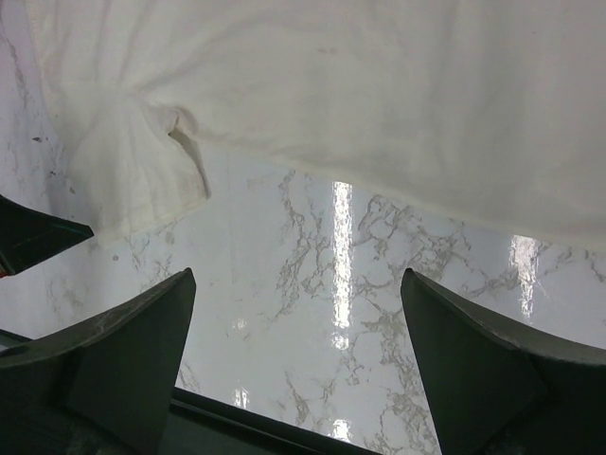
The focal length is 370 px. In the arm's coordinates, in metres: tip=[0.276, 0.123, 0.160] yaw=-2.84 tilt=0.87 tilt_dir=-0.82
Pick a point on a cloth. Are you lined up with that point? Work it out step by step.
Cloth: pixel (461, 109)
Going straight down, the gripper lands at: (387, 237)
Error right in the image: about 0.049 m
Error up in the image: about 0.090 m
Image right, in the arm's axes = (cos(yaw), sin(yaw)) = (cos(-2.84), sin(-2.84)) = (-0.955, -0.297)
Image up, in the arm's axes = (-sin(yaw), cos(yaw)) = (0.297, -0.955)
Move = error right * image right + error up * image up = 0.049 * (-0.955, -0.297) + 0.090 * (0.297, -0.955) = (-0.020, -0.101) m
New position = tip + move = (0.276, 0.123) + (-0.020, -0.101) = (0.256, 0.022) m
Distance to move = sqrt((-0.020)^2 + (-0.101)^2) = 0.103 m
Lined up (within 0.02 m)? 0.103 >= 0.02, so no
